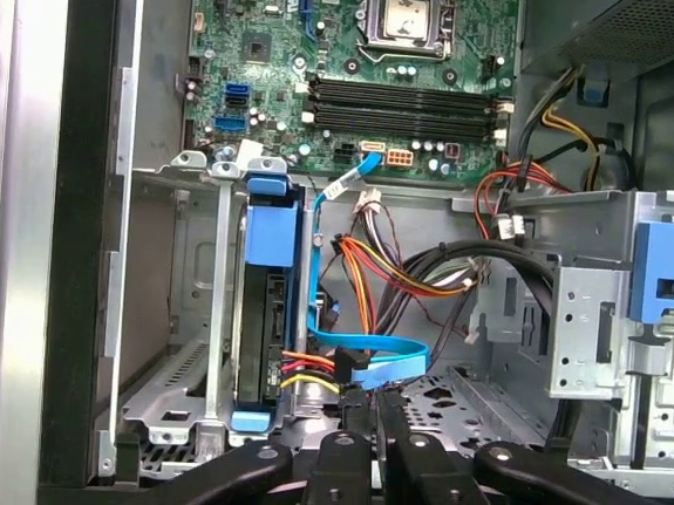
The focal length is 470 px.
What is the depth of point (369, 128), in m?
0.35
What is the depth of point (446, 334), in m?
0.35
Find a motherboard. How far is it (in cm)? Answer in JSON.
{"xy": [335, 53], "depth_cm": 35.1}
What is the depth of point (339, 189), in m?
0.30
